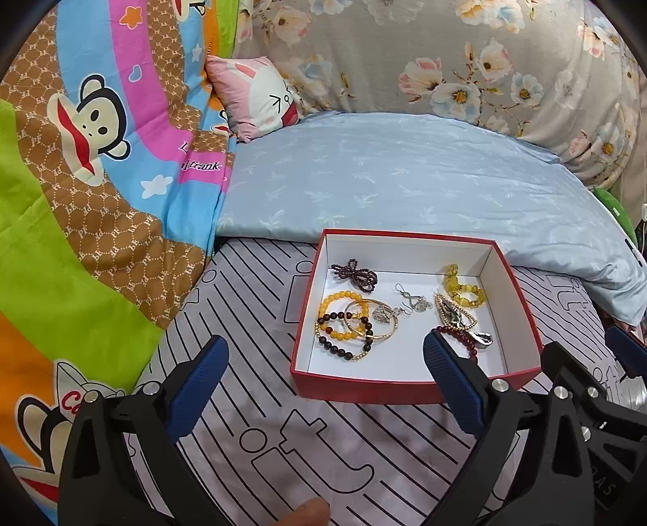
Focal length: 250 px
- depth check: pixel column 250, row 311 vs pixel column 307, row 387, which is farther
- pixel column 250, row 311
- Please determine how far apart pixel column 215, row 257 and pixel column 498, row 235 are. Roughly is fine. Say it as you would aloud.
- four hundred fifty-one millimetres
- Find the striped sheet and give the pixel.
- column 259, row 445
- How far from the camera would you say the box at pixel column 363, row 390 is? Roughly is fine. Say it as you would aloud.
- one hundred seventy-three millimetres
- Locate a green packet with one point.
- can't see any green packet
